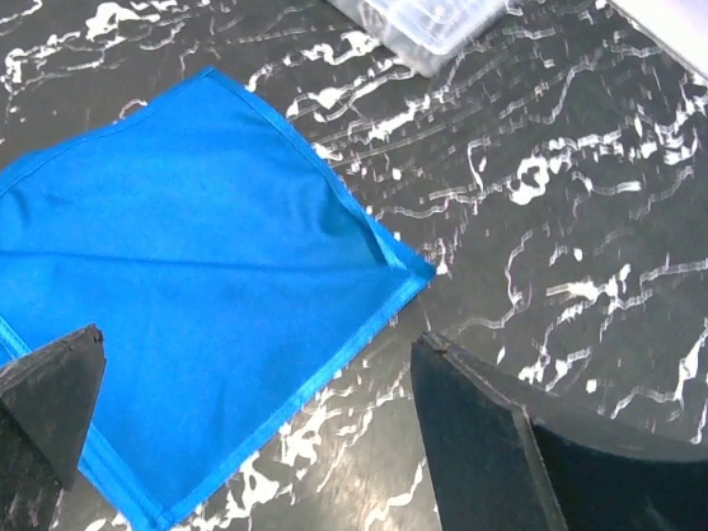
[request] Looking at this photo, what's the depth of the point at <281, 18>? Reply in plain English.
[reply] In this image, the depth of the point at <281, 18> is roughly 17.3 inches.
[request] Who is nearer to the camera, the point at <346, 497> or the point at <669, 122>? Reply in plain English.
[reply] Between the point at <346, 497> and the point at <669, 122>, the one that comes first in depth is the point at <346, 497>.
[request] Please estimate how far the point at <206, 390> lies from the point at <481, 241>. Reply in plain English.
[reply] The distance of the point at <206, 390> from the point at <481, 241> is about 8.3 inches.
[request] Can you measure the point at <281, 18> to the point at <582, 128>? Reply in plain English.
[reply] The distance from the point at <281, 18> to the point at <582, 128> is 9.8 inches.
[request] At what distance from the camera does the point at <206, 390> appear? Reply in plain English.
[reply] From where the picture was taken, the point at <206, 390> is about 12.8 inches away.
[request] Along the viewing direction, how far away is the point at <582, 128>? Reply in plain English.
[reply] Relative to the camera, the point at <582, 128> sits at a depth of 17.4 inches.
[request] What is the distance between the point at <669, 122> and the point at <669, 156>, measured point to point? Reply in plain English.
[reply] The distance separating the point at <669, 122> and the point at <669, 156> is roughly 1.2 inches.
